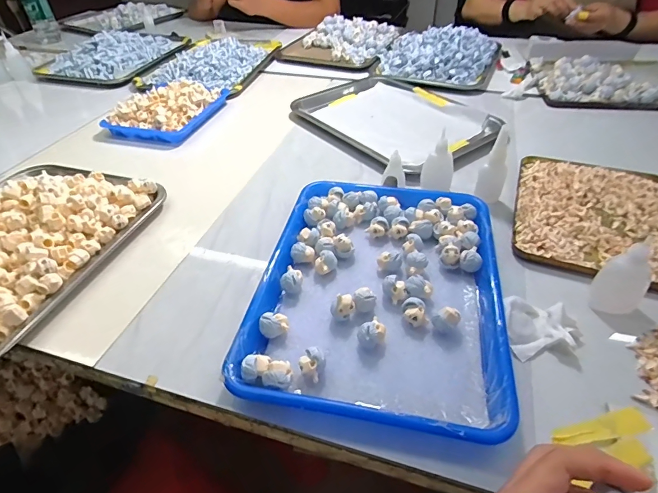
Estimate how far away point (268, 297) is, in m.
0.44
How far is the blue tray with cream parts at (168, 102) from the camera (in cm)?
78.2
